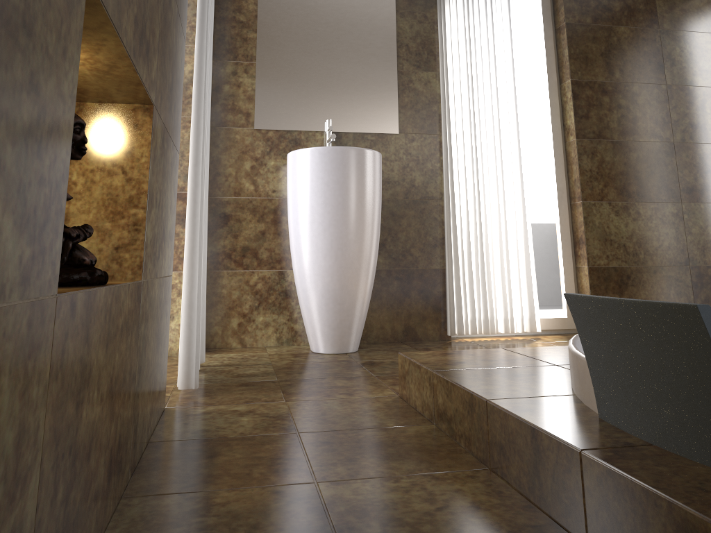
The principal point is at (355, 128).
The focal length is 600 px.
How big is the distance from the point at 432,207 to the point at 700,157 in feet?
5.61

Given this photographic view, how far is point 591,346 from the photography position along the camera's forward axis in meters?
1.01

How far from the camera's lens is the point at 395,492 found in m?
1.03

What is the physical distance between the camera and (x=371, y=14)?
132 inches

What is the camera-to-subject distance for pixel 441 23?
339 cm

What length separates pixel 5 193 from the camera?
0.47 meters

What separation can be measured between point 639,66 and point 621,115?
35cm

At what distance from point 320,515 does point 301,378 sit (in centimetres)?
116

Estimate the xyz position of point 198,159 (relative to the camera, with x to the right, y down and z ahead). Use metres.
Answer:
(-0.51, 0.10, 1.96)

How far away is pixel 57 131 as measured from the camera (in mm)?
596

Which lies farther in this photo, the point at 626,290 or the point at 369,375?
the point at 626,290

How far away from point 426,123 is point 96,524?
262cm

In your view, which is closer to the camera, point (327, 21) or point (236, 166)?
point (236, 166)

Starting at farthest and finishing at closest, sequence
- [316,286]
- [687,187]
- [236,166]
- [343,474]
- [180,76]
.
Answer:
[687,187] → [236,166] → [316,286] → [180,76] → [343,474]

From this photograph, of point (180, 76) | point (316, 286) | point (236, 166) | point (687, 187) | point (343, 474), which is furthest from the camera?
point (687, 187)

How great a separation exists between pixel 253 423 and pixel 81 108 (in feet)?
2.86

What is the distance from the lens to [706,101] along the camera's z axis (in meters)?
3.66

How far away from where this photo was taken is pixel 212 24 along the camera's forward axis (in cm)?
257

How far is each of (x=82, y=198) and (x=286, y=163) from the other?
191cm

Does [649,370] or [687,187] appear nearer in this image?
[649,370]

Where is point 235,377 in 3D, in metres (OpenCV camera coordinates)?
(-0.42, 0.87, 2.10)

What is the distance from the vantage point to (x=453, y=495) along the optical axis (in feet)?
3.34

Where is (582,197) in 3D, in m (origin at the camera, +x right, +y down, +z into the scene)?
(1.27, 0.39, 3.36)
